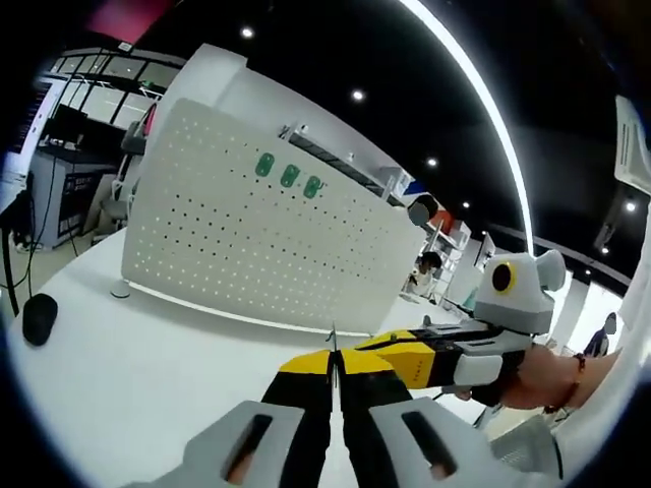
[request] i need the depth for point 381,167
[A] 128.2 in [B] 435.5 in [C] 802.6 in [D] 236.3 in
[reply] [A]
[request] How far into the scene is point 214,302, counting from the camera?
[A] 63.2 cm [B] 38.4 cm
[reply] [B]
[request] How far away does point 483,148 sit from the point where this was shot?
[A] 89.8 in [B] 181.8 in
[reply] [A]
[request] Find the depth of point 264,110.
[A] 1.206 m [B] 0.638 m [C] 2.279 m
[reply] [C]
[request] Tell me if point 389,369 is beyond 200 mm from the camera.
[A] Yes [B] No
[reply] [B]
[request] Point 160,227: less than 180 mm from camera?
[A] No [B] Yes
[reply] [A]
